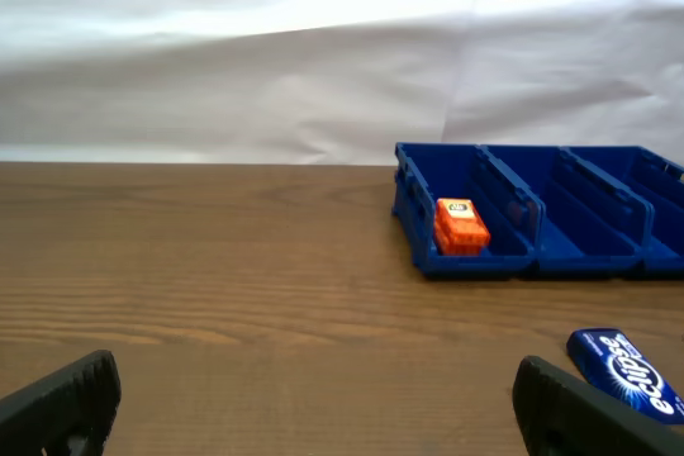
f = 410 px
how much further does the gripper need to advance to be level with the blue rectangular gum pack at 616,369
146 millimetres
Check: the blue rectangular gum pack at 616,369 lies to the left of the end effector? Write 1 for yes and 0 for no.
0
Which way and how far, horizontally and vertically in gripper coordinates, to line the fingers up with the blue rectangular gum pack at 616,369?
right: 199 millimetres and down: 133 millimetres
